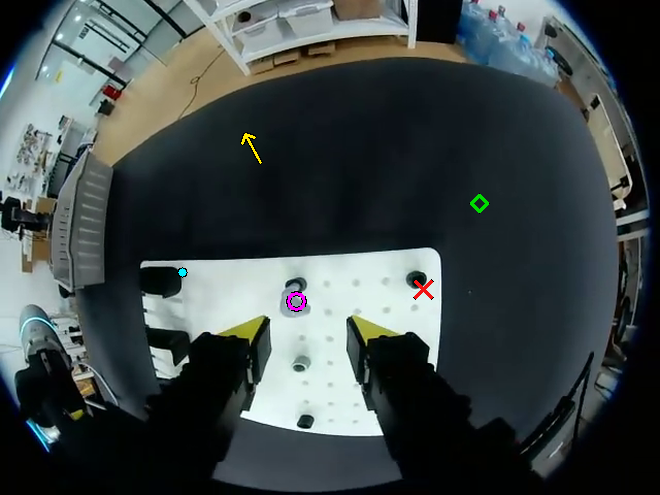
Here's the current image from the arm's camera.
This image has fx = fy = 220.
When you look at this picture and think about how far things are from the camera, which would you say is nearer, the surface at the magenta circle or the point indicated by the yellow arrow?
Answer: surface at the magenta circle
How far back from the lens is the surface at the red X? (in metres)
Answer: 0.131
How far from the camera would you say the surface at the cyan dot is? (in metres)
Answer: 0.177
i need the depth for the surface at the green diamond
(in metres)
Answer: 0.129
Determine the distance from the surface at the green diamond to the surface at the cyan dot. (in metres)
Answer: 0.261
